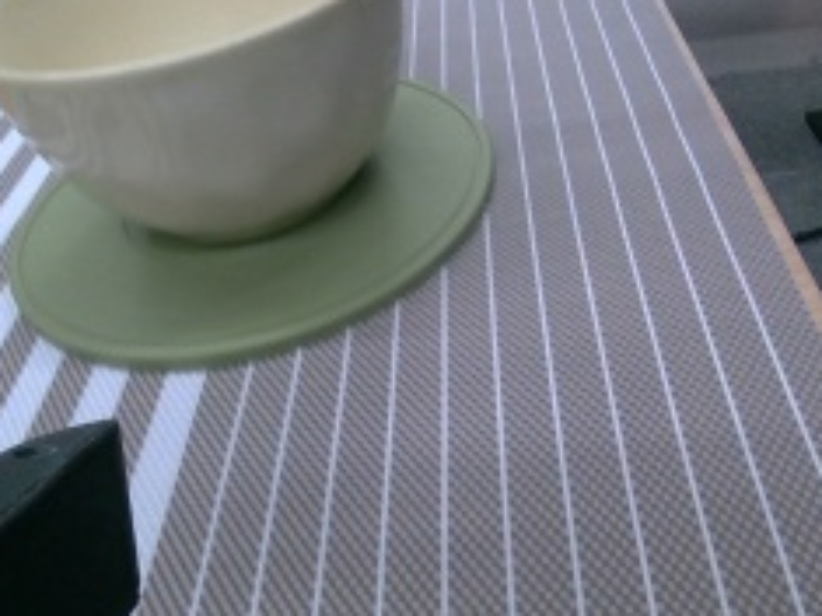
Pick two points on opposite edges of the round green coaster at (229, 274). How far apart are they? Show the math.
Actual span ≈ 14.8 cm
Opposite edges: (19, 303), (492, 176)
Span in pixels = sqrt((492 - 19)^2 + (303 - 176)^2) = 490 px
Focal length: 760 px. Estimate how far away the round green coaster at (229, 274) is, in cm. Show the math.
Distance from the camera = focal length * actual span / span in pixels = 760 * 14.8 / 490 = 23.0 cm
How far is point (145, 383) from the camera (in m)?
0.201
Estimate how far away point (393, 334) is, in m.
0.199
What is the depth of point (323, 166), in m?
0.206
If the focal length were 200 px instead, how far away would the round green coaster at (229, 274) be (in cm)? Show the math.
Distance from the camera = focal length * actual span / span in pixels = 200 * 14.8 / 490 = 6.0 cm
